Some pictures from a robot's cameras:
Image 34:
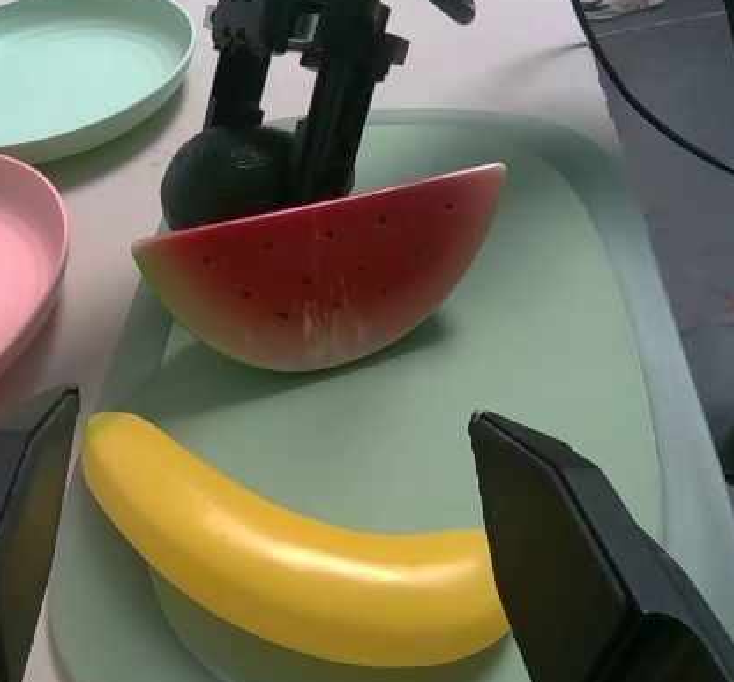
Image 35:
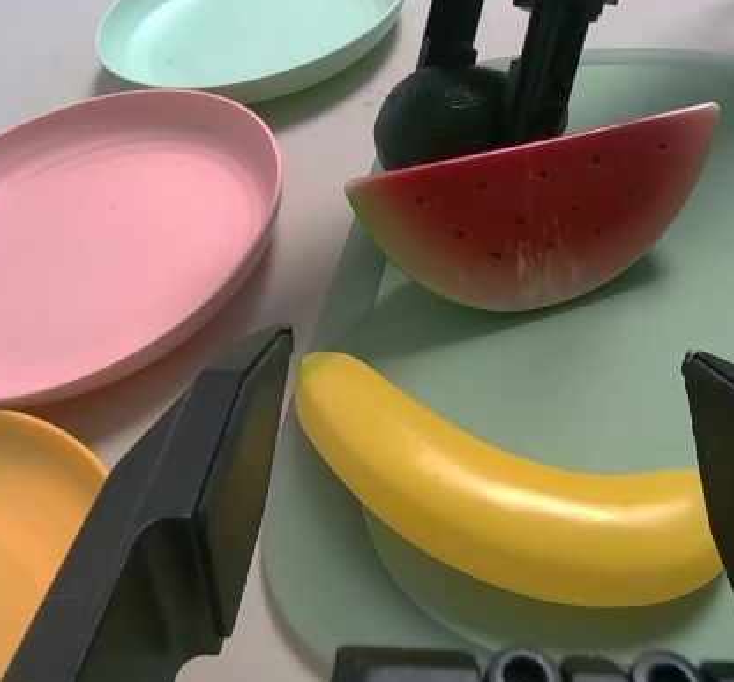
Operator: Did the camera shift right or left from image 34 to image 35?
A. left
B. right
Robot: A
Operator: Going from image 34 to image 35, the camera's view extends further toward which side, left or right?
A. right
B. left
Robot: B
